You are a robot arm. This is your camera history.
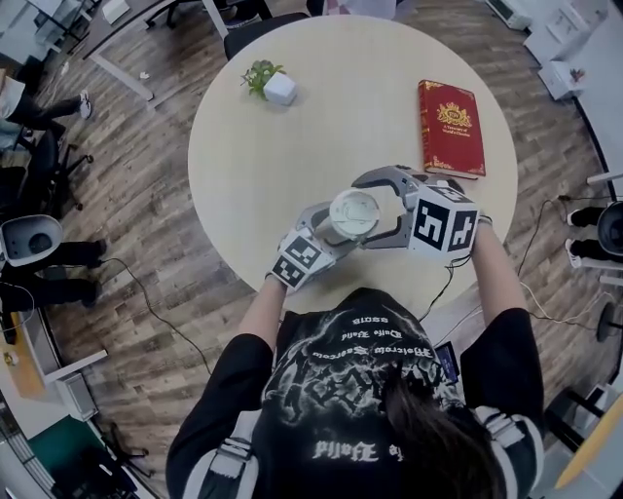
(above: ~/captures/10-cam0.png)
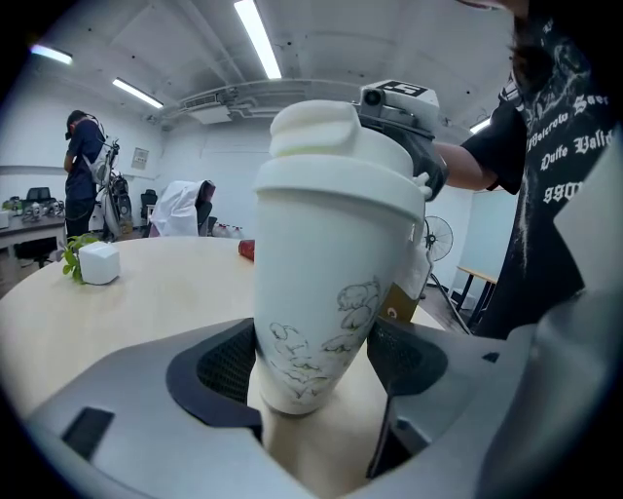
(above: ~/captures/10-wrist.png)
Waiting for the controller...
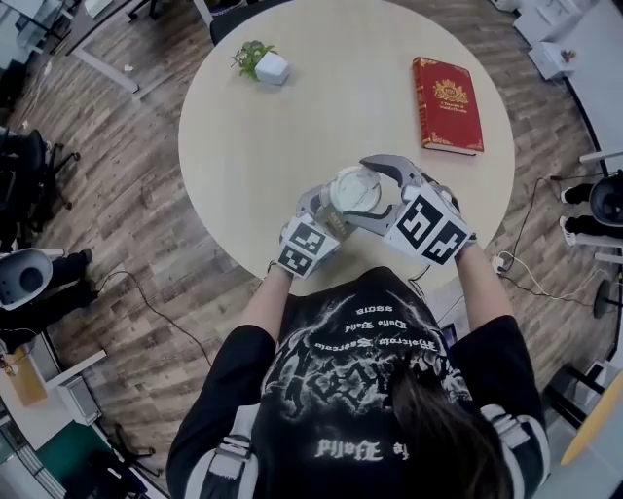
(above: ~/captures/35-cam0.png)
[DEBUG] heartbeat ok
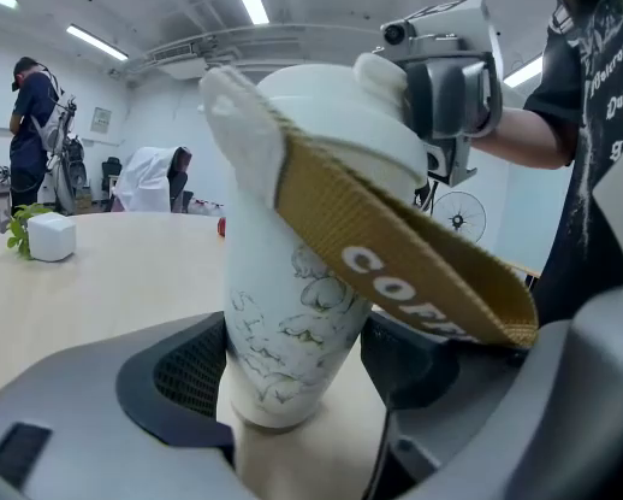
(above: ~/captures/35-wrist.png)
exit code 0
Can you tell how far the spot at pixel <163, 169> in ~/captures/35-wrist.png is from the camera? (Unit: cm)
64.5 cm

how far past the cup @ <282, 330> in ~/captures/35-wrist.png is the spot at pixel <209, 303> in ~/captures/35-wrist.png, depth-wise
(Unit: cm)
15.9 cm

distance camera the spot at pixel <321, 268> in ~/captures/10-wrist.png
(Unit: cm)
4.8 cm

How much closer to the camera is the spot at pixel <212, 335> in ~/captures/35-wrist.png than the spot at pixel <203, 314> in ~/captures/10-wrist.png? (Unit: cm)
11.6 cm

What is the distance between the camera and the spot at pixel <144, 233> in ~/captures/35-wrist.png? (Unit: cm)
35.7 cm

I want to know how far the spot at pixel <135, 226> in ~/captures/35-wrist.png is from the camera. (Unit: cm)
38.1 cm

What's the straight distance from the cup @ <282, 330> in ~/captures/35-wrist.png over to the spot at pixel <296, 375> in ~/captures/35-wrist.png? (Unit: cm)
2.7 cm

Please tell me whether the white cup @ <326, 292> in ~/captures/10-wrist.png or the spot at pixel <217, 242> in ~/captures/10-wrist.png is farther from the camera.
the spot at pixel <217, 242> in ~/captures/10-wrist.png

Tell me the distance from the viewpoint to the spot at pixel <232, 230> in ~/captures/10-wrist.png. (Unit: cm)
275.2 cm

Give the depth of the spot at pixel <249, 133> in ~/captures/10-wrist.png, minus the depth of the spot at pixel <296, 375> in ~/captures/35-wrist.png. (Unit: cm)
261.0 cm

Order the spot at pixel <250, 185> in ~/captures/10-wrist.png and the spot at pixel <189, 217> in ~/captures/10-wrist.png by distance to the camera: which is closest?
the spot at pixel <189, 217> in ~/captures/10-wrist.png

